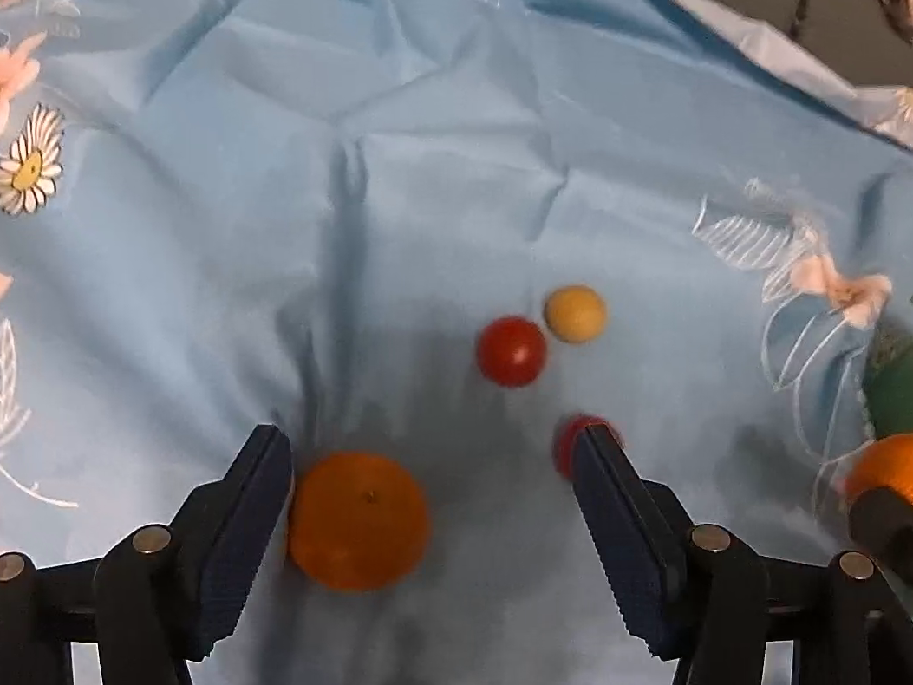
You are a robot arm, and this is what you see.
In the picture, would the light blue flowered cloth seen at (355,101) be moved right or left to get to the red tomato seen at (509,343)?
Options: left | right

right

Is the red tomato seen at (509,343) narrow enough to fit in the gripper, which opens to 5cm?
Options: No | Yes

Yes

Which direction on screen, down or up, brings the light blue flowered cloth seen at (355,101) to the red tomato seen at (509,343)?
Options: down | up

down

